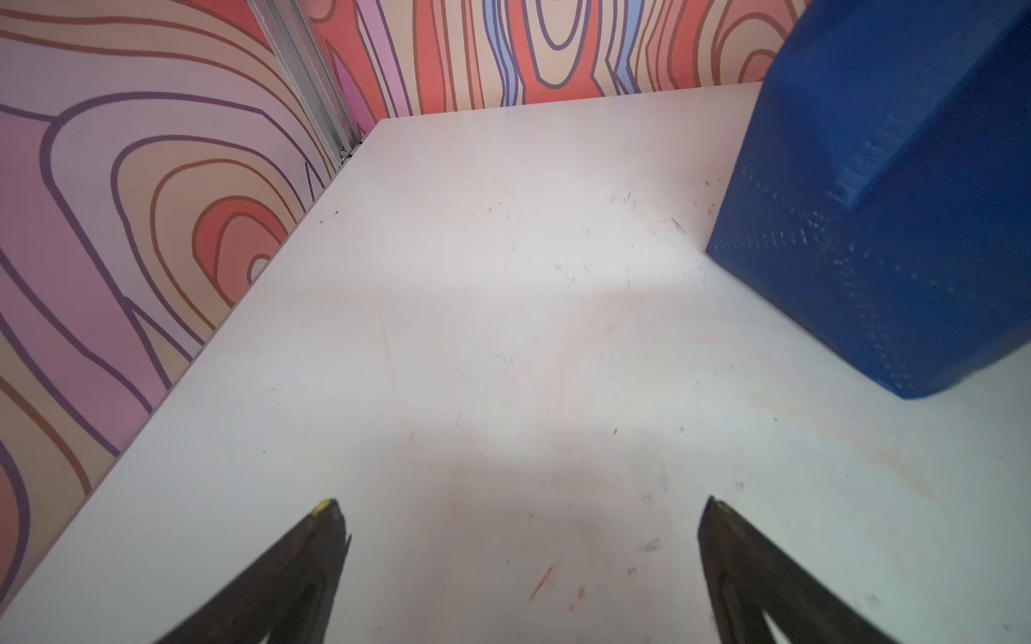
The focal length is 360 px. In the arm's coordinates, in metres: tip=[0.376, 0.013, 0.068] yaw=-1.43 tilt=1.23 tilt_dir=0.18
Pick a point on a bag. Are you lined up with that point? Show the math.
Bag: pixel (875, 220)
Spot straight below the gripper: (535, 571)
Gap right in the image ≈ 0.138 m
Gap up in the image ≈ 0.090 m
Image right, in the arm's axes = (cos(yaw), sin(yaw)) = (cos(-1.43), sin(-1.43)) = (0.140, -0.990)
Image up, in the arm's axes = (-sin(yaw), cos(yaw)) = (0.990, 0.140)
Move = gap right × image right + gap up × image up = 0.138 × (0.140, -0.990) + 0.090 × (0.990, 0.140) = (0.108, -0.124) m
New position = tip + move = (0.376, 0.013) + (0.108, -0.124) = (0.484, -0.111) m
Distance to move = √(0.108² + (-0.124)²) = 0.164 m
Lined up (within 0.02 m)? 0.164 ≥ 0.02, so no
